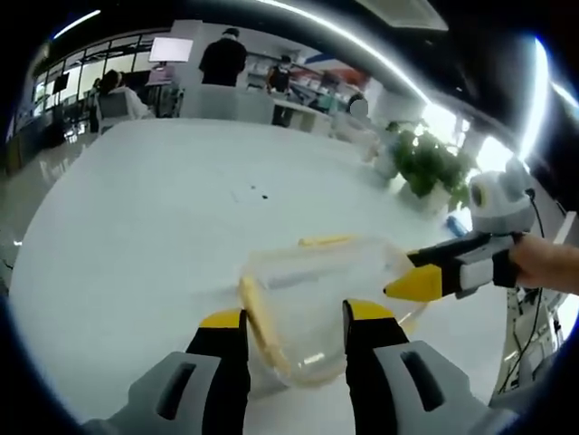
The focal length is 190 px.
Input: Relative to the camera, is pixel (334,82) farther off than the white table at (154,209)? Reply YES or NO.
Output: YES.
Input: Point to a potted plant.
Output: (425,163)
